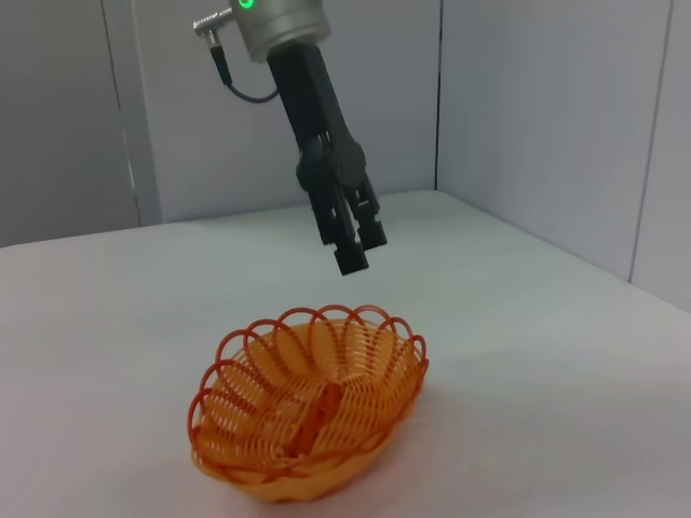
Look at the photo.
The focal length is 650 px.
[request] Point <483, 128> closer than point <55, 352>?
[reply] No.
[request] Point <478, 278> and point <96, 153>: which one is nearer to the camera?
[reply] I'd say point <478, 278>.
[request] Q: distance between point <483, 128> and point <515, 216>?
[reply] Roughly 13cm.
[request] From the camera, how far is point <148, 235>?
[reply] 84cm, roughly.
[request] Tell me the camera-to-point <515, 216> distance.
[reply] Maybe 83cm.
